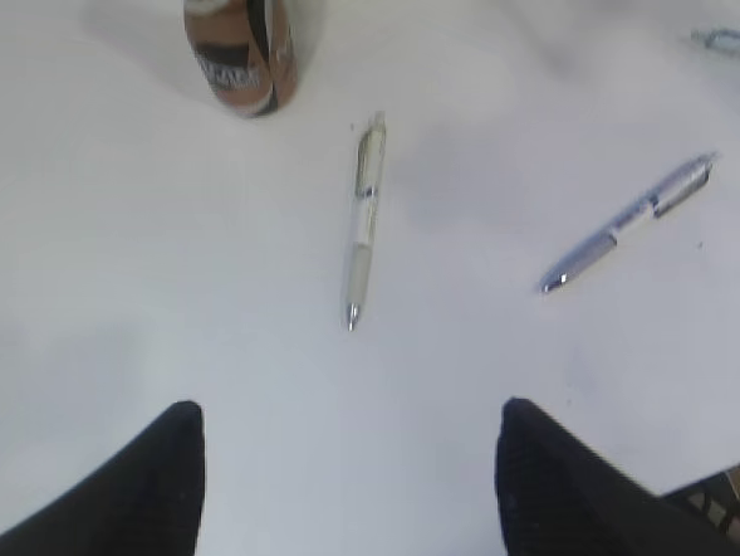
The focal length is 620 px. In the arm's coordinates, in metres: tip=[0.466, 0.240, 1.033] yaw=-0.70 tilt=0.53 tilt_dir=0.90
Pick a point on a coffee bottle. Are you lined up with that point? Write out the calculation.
Coffee bottle: at (238, 49)
Where the gripper would land: (351, 404)
Offset right in the picture ≈ -0.062 m
Offset up in the picture ≈ 0.190 m
Picture right, in the arm's axes = (cos(yaw), sin(yaw)) = (cos(-0.70), sin(-0.70)) = (0.765, -0.644)
Picture up, in the arm's axes = (-sin(yaw), cos(yaw)) = (0.644, 0.765)
Move = offset right · picture right + offset up · picture up = -0.062 · (0.765, -0.644) + 0.190 · (0.644, 0.765) = (0.075, 0.185) m
Target = tip + move = (0.466, 0.240) + (0.075, 0.185) = (0.541, 0.425) m
Distance to move = √(0.075² + 0.185²) = 0.200 m
Lined up (within 0.02 m)? 0.200 ≥ 0.02, so no
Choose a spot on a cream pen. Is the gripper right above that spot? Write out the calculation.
Cream pen: at (366, 220)
Where the gripper would land: (351, 404)
Offset right in the picture ≈ 0.009 m
Offset up in the picture ≈ 0.113 m
Picture right, in the arm's axes = (cos(yaw), sin(yaw)) = (cos(-0.70), sin(-0.70)) = (0.765, -0.644)
Picture up, in the arm's axes = (-sin(yaw), cos(yaw)) = (0.644, 0.765)
Move = offset right · picture right + offset up · picture up = 0.009 · (0.765, -0.644) + 0.113 · (0.644, 0.765) = (0.080, 0.081) m
Target = tip + move = (0.466, 0.240) + (0.080, 0.081) = (0.546, 0.321) m
Distance to move = √(0.080² + 0.081²) = 0.114 m
Lined up (within 0.02 m)? 0.114 ≥ 0.02, so no
